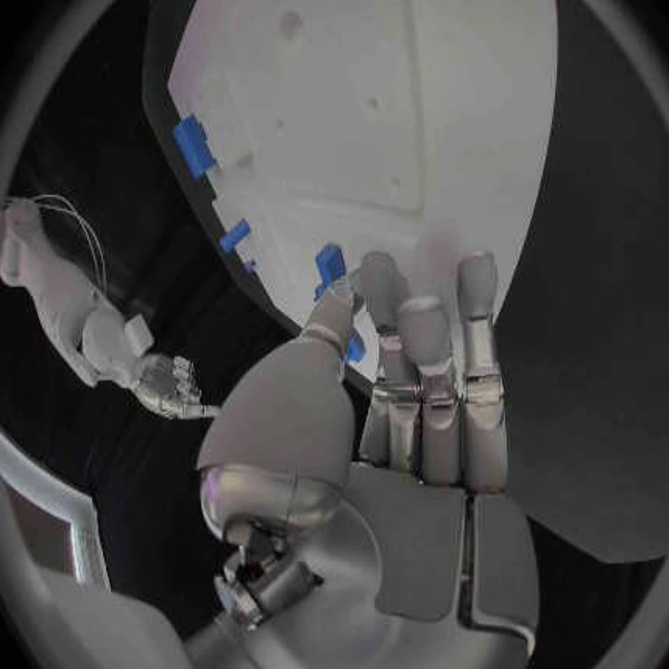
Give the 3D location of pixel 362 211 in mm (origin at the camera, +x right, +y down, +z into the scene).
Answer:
(16, -61, 124)

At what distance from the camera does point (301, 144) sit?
11.9 cm

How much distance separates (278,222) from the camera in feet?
0.660

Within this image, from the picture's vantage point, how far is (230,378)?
0.883 metres

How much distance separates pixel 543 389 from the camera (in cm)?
10.6

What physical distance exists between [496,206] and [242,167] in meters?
0.218

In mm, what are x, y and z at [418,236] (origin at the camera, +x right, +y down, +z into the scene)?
(47, -45, 111)

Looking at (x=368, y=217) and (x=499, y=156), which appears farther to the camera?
(x=368, y=217)

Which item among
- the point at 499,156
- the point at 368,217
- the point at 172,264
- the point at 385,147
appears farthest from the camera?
the point at 172,264

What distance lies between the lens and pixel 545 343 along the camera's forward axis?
9.1 cm

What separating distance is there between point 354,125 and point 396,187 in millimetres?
34

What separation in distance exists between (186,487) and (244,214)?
95.6cm

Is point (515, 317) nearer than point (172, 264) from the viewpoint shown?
Yes

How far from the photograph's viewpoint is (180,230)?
0.885 meters

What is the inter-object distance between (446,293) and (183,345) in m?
1.417

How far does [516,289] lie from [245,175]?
242 mm

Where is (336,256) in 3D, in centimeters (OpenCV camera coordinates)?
(0.1, -4.5, 15.1)

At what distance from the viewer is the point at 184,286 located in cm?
103.4

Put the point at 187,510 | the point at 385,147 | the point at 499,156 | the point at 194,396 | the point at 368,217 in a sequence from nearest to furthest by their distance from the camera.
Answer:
the point at 499,156
the point at 385,147
the point at 368,217
the point at 194,396
the point at 187,510

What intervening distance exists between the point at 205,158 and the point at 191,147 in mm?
20

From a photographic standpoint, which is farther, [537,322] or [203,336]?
[203,336]

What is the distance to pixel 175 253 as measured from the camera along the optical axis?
36.16 inches

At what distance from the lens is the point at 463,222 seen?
89 millimetres
